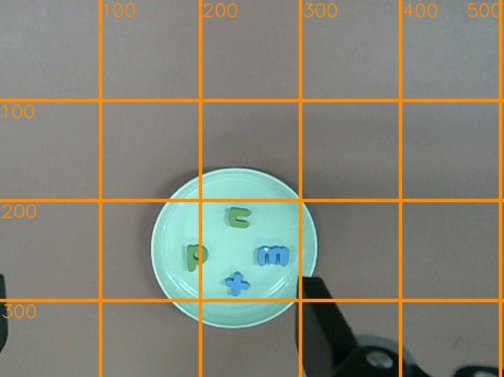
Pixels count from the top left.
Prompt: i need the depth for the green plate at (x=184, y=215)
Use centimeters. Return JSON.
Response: {"result_cm": 61}

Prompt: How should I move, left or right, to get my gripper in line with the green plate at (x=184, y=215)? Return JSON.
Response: {"result": "right"}

